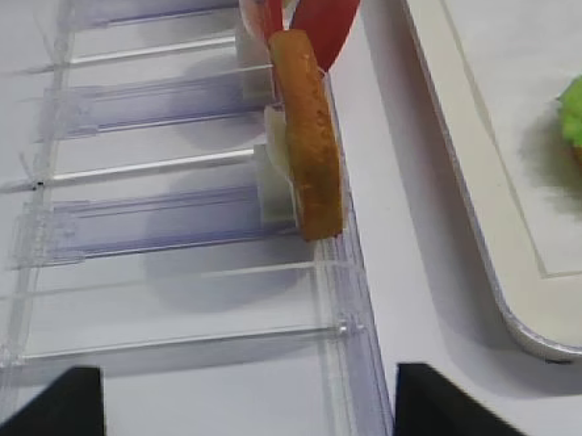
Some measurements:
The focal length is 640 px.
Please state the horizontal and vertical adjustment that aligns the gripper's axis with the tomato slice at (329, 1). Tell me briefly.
Go 4.8 centimeters right and 7.3 centimeters up.
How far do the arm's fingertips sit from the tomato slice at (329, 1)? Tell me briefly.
Close to 29.2 centimeters.
